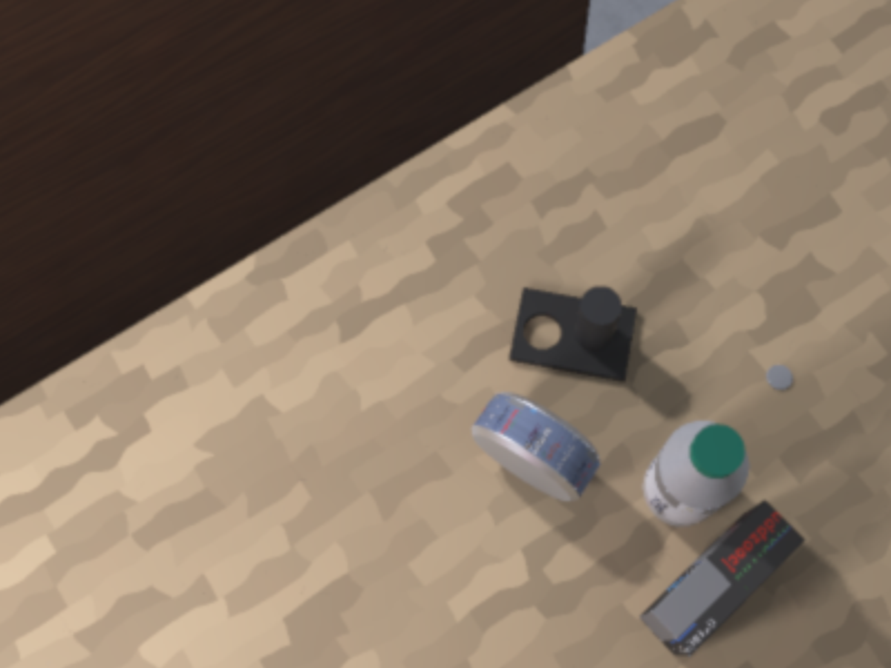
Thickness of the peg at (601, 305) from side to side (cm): 2.8
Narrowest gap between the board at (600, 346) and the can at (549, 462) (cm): 4.2
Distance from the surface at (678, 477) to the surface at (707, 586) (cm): 7.3
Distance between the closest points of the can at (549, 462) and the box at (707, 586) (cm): 8.1
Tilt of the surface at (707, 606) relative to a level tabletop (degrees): 0
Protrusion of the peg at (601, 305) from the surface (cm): 6.1
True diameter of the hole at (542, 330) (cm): 2.8
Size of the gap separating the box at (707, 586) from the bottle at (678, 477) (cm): 1.4
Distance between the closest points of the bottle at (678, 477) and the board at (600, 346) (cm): 5.9
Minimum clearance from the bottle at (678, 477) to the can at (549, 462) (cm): 3.4
